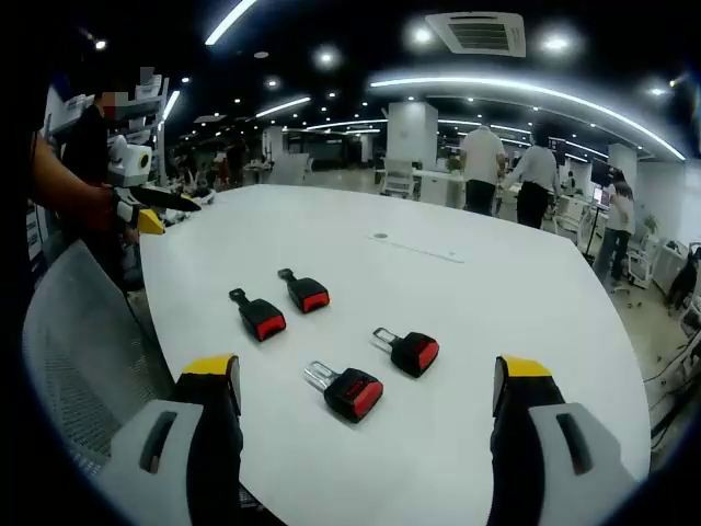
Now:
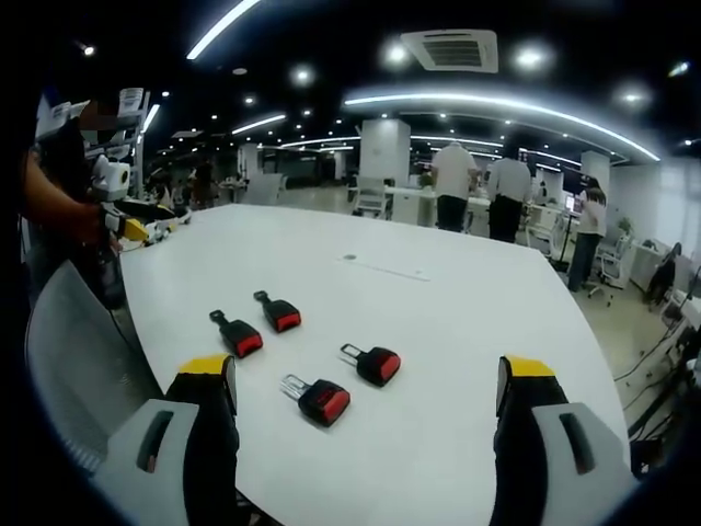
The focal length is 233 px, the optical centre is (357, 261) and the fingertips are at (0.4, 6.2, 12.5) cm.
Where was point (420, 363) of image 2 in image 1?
[457, 350]
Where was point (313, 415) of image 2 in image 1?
[340, 409]
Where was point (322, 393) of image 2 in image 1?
[352, 385]
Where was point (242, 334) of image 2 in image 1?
[264, 315]
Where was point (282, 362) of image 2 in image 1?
[307, 345]
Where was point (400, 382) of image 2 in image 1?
[438, 373]
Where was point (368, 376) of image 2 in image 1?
[404, 365]
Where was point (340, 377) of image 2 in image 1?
[372, 365]
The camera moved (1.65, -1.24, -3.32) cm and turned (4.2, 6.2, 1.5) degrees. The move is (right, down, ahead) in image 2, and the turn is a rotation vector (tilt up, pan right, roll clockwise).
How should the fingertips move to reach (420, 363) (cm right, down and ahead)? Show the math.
Match in image 1: (457, 350)
Lens distortion: too large to triangulate
Depth ≈ 32.6 cm
Right of the camera ≈ 9.7 cm
Down from the camera ≈ 15.8 cm
From the fingertips = (right, down, depth) - fingertips = (9.7, 15.8, 32.6) - (0.4, 6.2, 12.5) = (9.3, 9.6, 20.1) cm
Between the fingers? no
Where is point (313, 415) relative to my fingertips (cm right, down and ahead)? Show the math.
Match in image 1: (340, 409)
Lens distortion: too large to triangulate
Depth ≈ 22.2 cm
Right of the camera ≈ -5.1 cm
Down from the camera ≈ 17.9 cm
From the fingertips = (right, down, depth) - fingertips = (-5.1, 17.9, 22.2) - (0.4, 6.2, 12.5) = (-5.5, 11.7, 9.7) cm
Between the fingers? no
